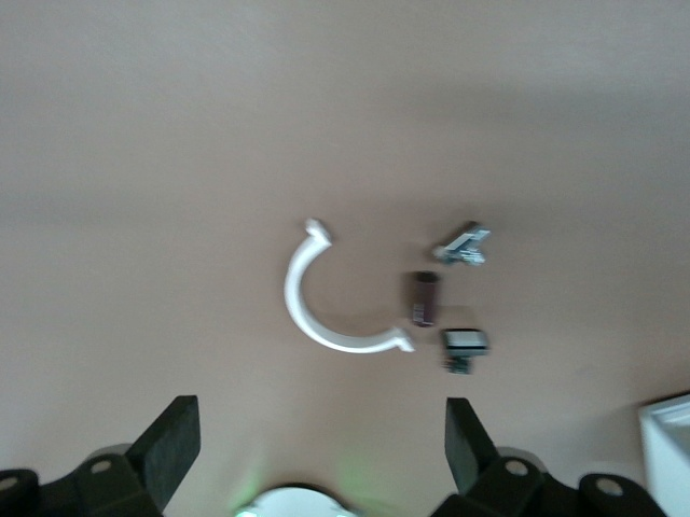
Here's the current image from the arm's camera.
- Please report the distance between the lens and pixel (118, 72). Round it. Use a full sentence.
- The distance between the lens and pixel (118, 72) is 0.40 metres.
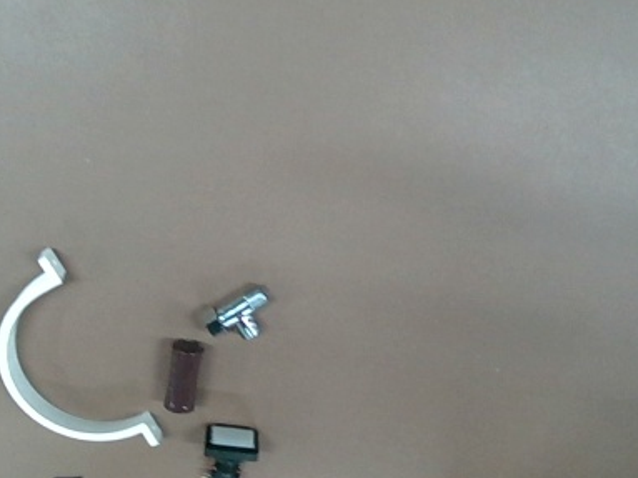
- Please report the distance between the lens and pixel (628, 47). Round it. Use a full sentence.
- The distance between the lens and pixel (628, 47) is 0.57 metres.
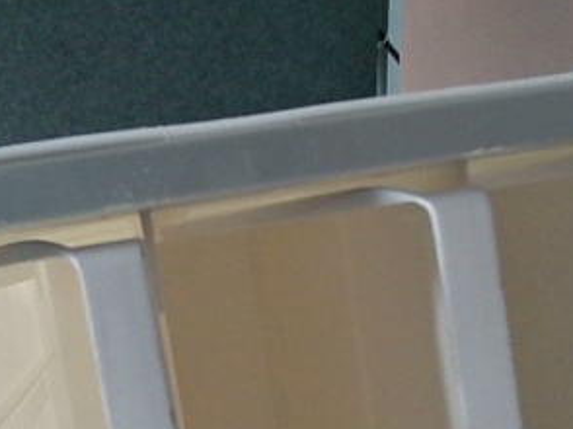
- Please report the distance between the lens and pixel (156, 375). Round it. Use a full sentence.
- The distance between the lens and pixel (156, 375) is 0.13 metres.
